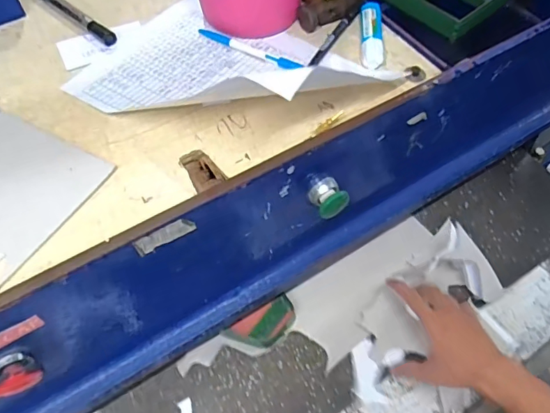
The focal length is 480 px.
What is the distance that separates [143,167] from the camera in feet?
1.487

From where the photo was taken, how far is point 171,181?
1.457ft

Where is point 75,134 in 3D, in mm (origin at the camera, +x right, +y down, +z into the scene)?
(-186, -67, 475)

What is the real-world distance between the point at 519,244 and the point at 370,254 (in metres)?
0.242

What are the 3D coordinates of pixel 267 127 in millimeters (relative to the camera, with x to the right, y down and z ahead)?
(-6, -78, 479)

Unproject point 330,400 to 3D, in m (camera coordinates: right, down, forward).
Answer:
(0.072, 0.247, 0.602)

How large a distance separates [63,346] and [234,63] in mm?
347

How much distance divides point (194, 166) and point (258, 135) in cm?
6.8

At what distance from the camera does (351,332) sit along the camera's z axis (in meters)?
0.644

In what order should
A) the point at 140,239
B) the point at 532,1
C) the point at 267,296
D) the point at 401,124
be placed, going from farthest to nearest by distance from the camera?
the point at 532,1 > the point at 267,296 > the point at 401,124 > the point at 140,239

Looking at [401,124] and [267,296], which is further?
[267,296]

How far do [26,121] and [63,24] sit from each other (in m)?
0.149

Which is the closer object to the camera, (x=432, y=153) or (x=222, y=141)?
(x=222, y=141)

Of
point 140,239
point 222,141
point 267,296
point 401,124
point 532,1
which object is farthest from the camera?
point 532,1

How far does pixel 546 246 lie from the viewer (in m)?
0.715

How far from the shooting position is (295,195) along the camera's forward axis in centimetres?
52.3

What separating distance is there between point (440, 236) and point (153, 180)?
0.462 m

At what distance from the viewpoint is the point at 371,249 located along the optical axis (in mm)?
721

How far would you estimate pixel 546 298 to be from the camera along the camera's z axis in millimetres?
695

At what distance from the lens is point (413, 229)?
2.415ft

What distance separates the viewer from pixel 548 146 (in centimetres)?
92.9

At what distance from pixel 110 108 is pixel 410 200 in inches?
15.54

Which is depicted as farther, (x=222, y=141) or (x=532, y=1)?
(x=532, y=1)
